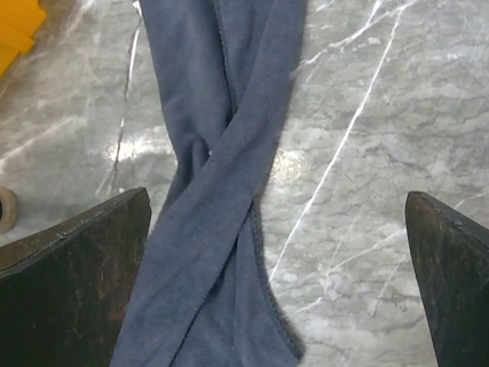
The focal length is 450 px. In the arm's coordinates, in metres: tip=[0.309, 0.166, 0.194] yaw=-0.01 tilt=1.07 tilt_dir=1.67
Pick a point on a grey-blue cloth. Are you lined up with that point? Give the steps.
Grey-blue cloth: pixel (206, 348)
Going straight down, the gripper lands at: (337, 217)
Error right in the image ≈ -0.092 m
Error up in the image ≈ -0.091 m
Image right, in the arm's axes = (cos(yaw), sin(yaw)) = (cos(-0.01), sin(-0.01)) = (1.000, -0.010)
Image up, in the arm's axes = (-sin(yaw), cos(yaw)) = (0.010, 1.000)
Move = error right × image right + error up × image up = -0.092 × (1.000, -0.010) + (-0.091) × (0.010, 1.000) = (-0.093, -0.090) m
New position = tip + move = (0.309, 0.166) + (-0.093, -0.090) = (0.216, 0.076) m
Distance to move = √((-0.093)² + (-0.090)²) = 0.129 m
Lined up (within 0.02 m)? 0.129 ≥ 0.02, so no
